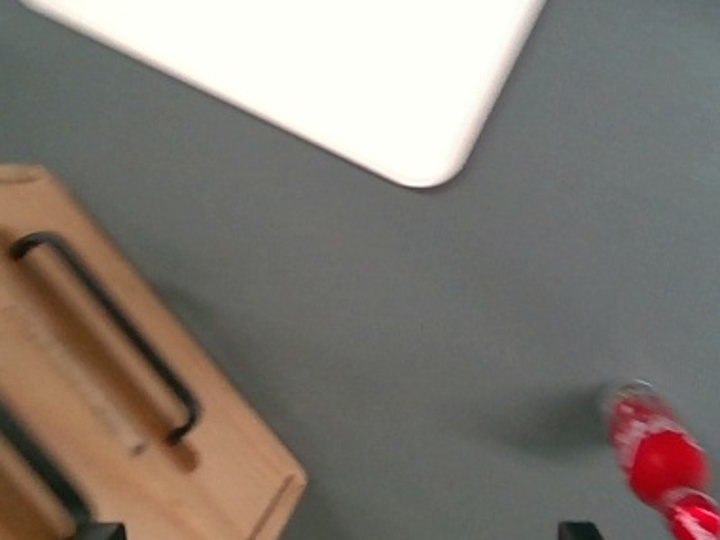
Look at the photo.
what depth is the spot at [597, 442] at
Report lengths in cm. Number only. 59.1
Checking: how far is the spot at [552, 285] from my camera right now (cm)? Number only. 57.6
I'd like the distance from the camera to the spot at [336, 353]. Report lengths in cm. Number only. 61.0
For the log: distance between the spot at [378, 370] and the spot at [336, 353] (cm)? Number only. 3.8
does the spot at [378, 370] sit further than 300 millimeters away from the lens Yes
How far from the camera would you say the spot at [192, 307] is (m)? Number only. 0.621
